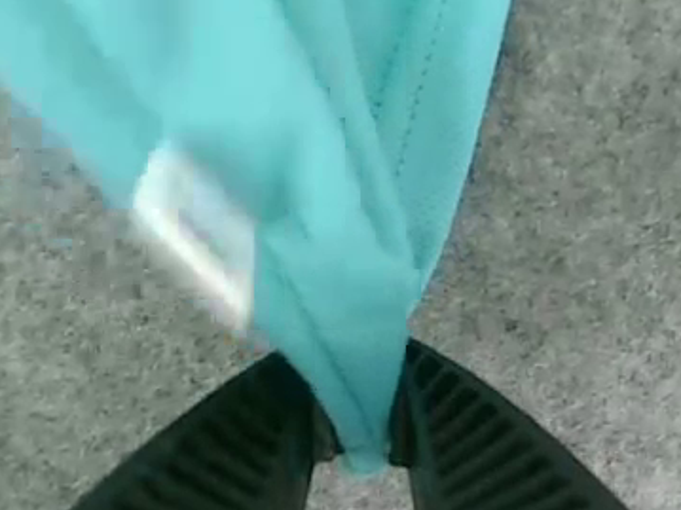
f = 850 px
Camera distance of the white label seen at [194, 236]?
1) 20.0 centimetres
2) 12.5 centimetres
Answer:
2
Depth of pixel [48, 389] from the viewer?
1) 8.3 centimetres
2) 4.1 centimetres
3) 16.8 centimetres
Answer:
3
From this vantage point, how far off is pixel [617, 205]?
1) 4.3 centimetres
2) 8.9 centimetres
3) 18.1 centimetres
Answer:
3
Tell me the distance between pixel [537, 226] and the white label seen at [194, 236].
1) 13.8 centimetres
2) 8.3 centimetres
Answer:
2
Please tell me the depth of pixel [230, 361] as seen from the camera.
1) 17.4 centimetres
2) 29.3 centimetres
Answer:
1
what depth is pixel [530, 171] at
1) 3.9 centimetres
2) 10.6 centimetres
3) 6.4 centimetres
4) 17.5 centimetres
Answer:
4
